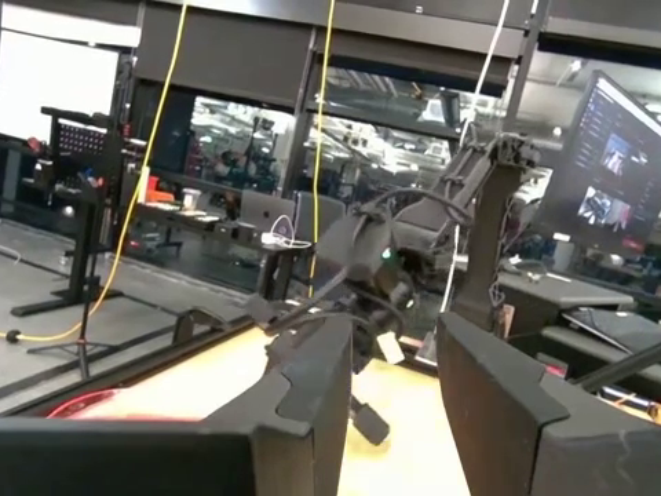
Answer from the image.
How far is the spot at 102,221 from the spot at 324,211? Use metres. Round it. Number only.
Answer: 1.2
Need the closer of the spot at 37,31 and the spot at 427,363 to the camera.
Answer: spot at 427,363
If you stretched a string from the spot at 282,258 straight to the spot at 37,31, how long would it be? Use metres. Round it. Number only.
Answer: 2.9
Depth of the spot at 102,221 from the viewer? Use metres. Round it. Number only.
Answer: 2.5
